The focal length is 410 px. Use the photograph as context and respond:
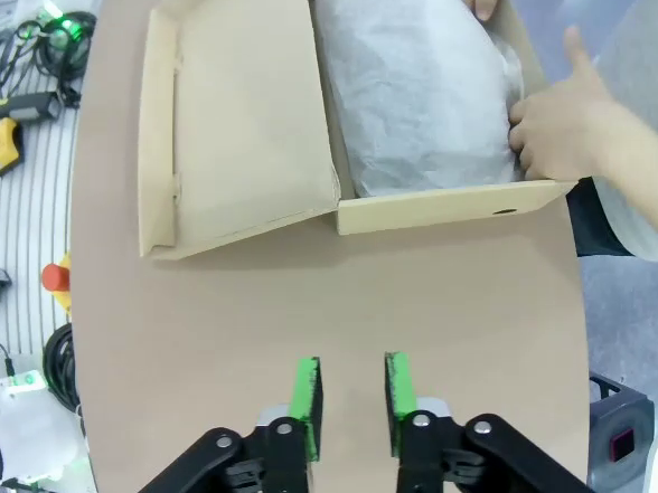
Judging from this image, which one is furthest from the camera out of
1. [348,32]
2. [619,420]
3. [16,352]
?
[619,420]

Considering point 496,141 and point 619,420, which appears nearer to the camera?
point 496,141

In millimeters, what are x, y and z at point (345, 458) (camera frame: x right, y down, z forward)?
(18, 220, 381)

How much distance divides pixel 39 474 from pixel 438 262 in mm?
623

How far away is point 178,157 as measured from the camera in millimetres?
431

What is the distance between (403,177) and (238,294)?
0.204 m

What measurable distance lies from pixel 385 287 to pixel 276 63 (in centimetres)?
24.3

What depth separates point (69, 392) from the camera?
48.7 centimetres

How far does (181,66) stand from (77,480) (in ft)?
2.079

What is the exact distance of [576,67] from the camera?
286 millimetres

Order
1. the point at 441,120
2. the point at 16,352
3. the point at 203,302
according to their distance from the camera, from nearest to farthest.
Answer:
the point at 441,120 < the point at 203,302 < the point at 16,352

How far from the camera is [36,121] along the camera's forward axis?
0.587 metres

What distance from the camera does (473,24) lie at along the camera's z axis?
35.5 cm

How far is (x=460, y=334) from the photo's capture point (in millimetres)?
398

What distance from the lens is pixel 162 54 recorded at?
17.35 inches

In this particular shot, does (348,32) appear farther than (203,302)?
No

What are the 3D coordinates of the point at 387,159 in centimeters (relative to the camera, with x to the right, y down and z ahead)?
(5.3, -7.8, 35.4)

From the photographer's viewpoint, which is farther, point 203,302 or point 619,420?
point 619,420

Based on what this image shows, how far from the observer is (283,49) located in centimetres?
33.7

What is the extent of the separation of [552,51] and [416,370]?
5.888 feet

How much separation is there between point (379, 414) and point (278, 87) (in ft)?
1.082

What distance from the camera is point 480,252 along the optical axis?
0.411m

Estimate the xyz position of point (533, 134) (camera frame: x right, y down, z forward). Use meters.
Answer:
(0.175, -0.096, 0.308)
